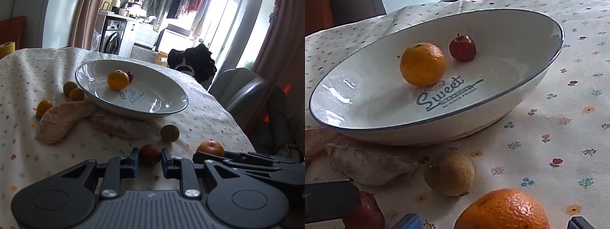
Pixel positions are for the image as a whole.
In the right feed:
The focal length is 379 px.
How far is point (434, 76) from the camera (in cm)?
31.5
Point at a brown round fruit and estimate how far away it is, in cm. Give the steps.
Position in the image: (450, 173)
Opposite edges: (426, 183), (473, 167)
Span in pixels = √((473 − 426)² + (183 − 167)²) = 50 px
Physical span ≈ 2.8 cm
Depth = focal length × physical span ÷ span in pixels = 379 × 2.8 ÷ 50 = 21.2 cm
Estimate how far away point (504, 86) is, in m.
0.290
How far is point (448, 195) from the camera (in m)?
0.210
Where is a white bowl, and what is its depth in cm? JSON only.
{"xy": [534, 40], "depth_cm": 30.3}
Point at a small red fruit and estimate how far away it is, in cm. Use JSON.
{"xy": [462, 47], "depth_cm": 34.0}
